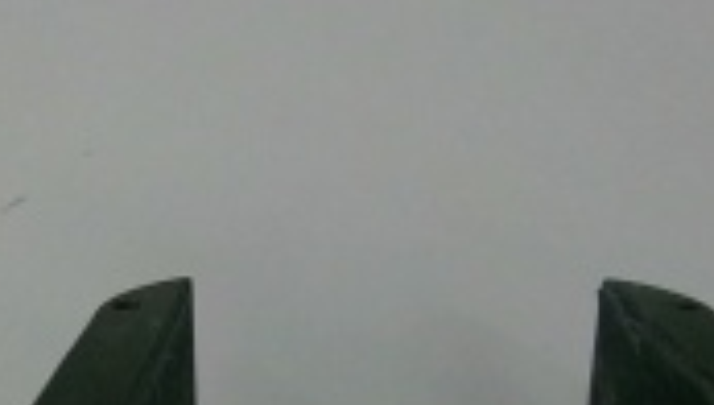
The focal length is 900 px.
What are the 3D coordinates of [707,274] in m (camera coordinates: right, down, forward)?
(0.067, 0.014, 0.173)

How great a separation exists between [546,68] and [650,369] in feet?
0.429

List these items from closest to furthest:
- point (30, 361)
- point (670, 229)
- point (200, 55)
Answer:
point (30, 361) → point (670, 229) → point (200, 55)

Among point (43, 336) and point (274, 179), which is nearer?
point (43, 336)

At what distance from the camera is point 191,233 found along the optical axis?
17.8cm

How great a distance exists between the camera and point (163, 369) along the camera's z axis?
0.272 ft

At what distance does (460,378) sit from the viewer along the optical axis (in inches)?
6.24

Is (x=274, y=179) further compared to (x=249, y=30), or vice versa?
(x=249, y=30)

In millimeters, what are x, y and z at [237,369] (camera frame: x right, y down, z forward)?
(-22, 30, 159)

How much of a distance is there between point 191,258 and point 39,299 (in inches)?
1.18

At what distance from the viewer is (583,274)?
17.3cm

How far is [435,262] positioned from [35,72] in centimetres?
10.4

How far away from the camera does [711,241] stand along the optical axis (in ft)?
0.584

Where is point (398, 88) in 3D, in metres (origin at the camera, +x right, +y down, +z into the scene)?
(0.009, -0.025, 0.204)

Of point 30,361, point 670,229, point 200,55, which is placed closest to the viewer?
point 30,361

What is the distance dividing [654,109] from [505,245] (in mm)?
51

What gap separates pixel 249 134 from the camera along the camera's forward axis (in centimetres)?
19.5

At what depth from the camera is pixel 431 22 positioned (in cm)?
21.8

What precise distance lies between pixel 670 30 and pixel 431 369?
10.8 centimetres

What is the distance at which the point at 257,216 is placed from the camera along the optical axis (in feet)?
0.594

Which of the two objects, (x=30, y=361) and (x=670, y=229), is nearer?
(x=30, y=361)

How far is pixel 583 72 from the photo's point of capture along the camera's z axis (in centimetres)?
20.8
